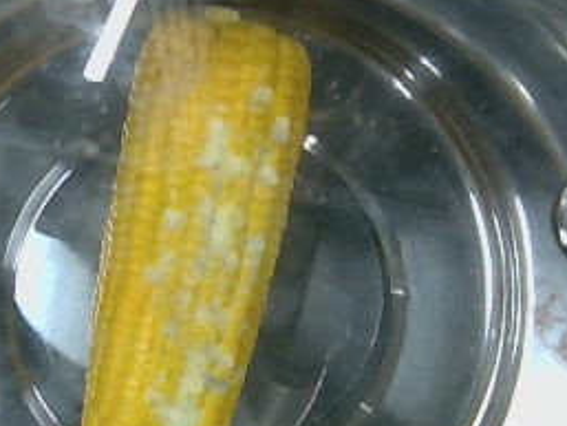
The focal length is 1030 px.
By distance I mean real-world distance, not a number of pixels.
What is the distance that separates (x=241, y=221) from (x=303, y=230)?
0.04m

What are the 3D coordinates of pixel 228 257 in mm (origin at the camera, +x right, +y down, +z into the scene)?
(-15, 12, 280)

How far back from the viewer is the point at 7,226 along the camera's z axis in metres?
0.27

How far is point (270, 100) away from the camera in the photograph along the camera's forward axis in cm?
27.5

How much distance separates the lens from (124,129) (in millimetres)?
278

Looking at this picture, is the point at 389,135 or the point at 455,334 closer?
the point at 389,135

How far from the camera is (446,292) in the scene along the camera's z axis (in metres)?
0.29

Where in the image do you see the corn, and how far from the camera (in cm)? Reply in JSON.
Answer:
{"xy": [188, 279], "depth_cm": 27.9}

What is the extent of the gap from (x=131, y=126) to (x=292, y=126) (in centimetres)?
4.4

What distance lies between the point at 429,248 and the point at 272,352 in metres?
0.06

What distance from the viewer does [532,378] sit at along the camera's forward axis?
285 mm

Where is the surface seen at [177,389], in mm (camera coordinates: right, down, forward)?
(-30, 50, 285)

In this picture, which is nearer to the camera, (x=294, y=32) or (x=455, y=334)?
(x=294, y=32)

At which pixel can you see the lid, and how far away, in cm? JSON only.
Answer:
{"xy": [541, 411], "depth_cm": 28.4}

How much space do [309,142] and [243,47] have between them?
3.7cm

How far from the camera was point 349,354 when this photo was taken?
30.7 cm

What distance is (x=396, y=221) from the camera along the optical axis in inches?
11.35

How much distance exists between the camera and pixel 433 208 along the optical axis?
0.28 m
